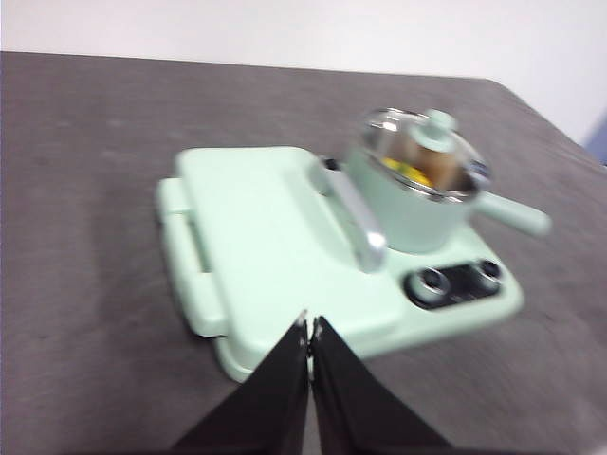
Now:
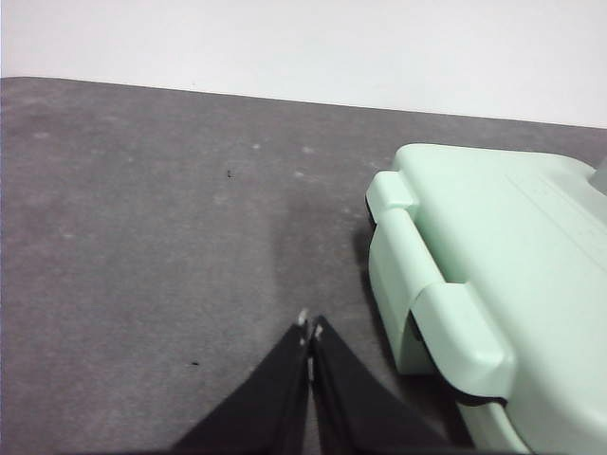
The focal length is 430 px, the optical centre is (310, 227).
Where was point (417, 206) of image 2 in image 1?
[189, 210]
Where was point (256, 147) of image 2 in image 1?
[64, 124]
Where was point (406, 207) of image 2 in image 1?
[181, 212]
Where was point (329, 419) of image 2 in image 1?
on the gripper
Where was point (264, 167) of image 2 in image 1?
[74, 148]
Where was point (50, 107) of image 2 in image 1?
out of view
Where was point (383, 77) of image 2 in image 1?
[184, 32]
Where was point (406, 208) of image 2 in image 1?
[181, 212]
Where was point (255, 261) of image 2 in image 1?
[77, 249]
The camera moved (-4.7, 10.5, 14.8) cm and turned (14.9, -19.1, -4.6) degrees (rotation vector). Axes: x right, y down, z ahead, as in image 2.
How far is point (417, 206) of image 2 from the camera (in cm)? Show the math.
Same point in image 1: (189, 210)
Lens distortion: small
With the camera's turn undone = (189, 210) rotated by (-14.9, 19.1, 4.6) degrees = (332, 319)
Parallax in y = 319 − 206 = 113 px
Pixels from centre = 319 − 227 = 92 px
Depth = (focal length × move down − pixels from centre × move ahead) ÷ parallax = (430 × 10.5 − 92 × 14.8) ÷ 113 = (4515 − 1361.6) ÷ 113 = 3153.4 ÷ 113 = 27.9 cm
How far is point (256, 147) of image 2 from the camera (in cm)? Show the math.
Same point in image 1: (64, 124)
Lens distortion: small
With the camera's turn undone = (64, 124) rotated by (-14.9, 19.1, 4.6) degrees = (237, 232)
Parallax in y = 232 − 147 = 85 px
Pixels from centre = 232 − 227 = 5 px
Depth = (focal length × move down − pixels from centre × move ahead) ÷ parallax = (430 × 10.5 − 5 × 14.8) ÷ 85 = (4515 − 74) ÷ 85 = 4441 ÷ 85 = 52.2 cm
